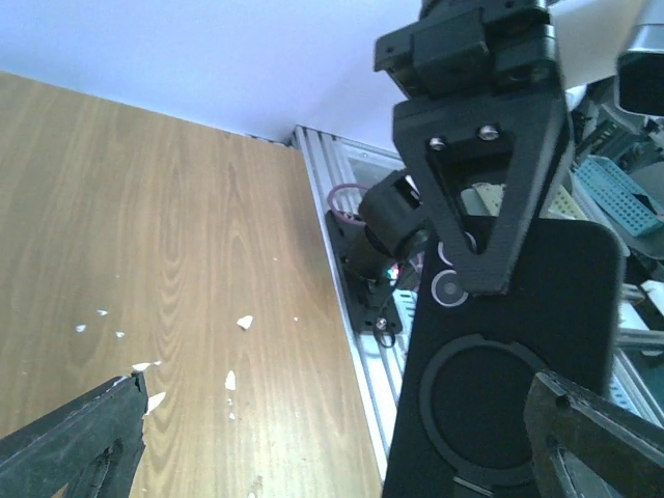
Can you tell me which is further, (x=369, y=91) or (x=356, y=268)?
(x=369, y=91)

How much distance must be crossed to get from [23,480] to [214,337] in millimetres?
353

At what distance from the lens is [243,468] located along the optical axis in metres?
0.34

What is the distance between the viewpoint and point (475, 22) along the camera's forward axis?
14.3cm

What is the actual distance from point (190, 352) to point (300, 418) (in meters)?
0.12

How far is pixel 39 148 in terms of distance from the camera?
45.0 cm

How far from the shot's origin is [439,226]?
6.75 inches

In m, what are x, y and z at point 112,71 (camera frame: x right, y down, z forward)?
(-0.317, -0.265, 0.585)

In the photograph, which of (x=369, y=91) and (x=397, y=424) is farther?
(x=369, y=91)

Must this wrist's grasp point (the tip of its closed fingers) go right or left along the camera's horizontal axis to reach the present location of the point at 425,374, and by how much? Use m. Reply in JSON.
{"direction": "right", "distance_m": 0.039}

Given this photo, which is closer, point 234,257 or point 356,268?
point 234,257

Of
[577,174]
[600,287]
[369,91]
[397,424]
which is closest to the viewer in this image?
[600,287]

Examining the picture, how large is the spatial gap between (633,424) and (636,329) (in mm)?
948

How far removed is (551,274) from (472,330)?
0.119ft

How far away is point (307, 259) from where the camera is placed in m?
0.53

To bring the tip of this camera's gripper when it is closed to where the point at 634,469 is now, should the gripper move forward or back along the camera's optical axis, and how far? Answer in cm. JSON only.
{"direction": "back", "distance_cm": 3.4}

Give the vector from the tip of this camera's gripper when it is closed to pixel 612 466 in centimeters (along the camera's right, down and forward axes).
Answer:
(4.5, 0.0, -3.0)

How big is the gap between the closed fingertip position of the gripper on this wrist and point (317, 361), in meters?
0.35

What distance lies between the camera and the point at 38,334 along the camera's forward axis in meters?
0.33

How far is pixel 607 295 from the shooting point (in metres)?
0.14

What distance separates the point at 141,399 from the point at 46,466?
30mm

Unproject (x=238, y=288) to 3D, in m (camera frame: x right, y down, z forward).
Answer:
(-0.103, 0.040, 0.453)

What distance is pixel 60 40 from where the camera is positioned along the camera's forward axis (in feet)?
1.78

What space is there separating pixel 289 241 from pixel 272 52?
0.988ft

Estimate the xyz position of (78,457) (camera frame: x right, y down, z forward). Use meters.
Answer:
(-0.045, 0.036, 0.072)

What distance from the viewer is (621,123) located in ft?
8.89

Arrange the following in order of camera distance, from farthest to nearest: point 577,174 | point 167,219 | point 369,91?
point 577,174
point 369,91
point 167,219
